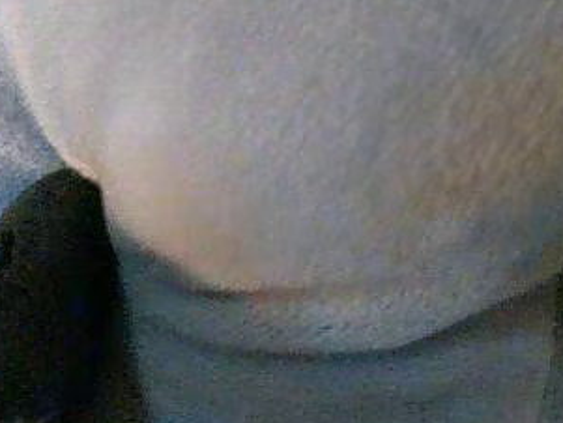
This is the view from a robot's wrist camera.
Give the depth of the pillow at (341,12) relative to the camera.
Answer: Around 58 mm.
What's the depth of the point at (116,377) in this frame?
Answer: Around 89 mm.
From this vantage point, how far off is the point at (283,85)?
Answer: Around 62 mm.
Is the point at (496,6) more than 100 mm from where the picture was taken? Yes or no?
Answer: No.
